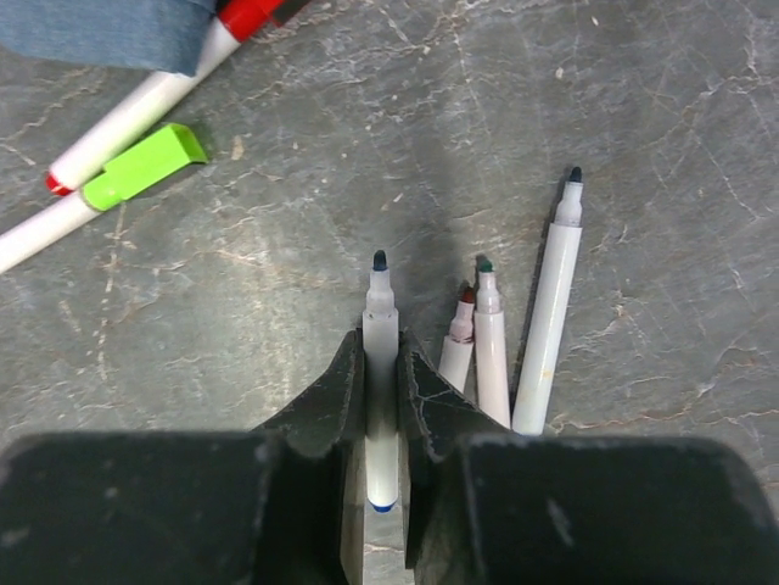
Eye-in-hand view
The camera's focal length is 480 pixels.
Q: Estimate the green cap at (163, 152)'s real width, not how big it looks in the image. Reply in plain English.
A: 1.1 centimeters wide.
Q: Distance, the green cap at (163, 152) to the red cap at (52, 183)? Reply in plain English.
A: About 3.8 centimeters apart.
